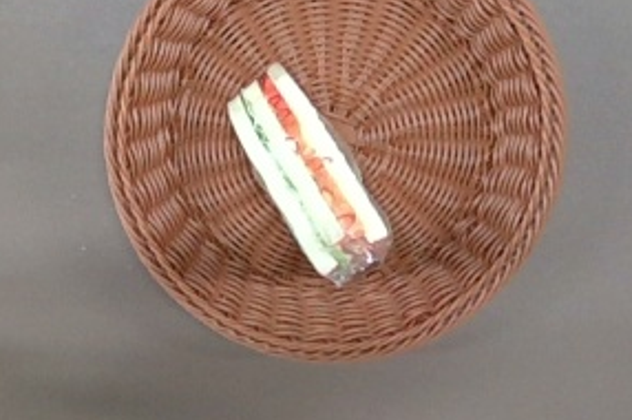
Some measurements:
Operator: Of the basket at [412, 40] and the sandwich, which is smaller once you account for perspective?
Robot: the sandwich
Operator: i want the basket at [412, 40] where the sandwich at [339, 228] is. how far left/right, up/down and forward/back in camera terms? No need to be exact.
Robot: left: 5 centimetres, down: 13 centimetres, back: 7 centimetres
